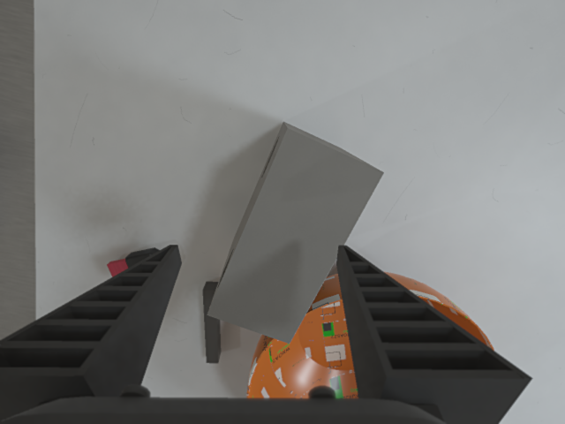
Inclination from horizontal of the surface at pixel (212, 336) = 1°
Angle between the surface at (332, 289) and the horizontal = 86°
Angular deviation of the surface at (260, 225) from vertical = 90°
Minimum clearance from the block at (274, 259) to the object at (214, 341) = 1.7 inches
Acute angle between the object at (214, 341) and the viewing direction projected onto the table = 5°
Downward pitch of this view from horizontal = 72°
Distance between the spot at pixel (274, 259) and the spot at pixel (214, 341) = 6.5 inches
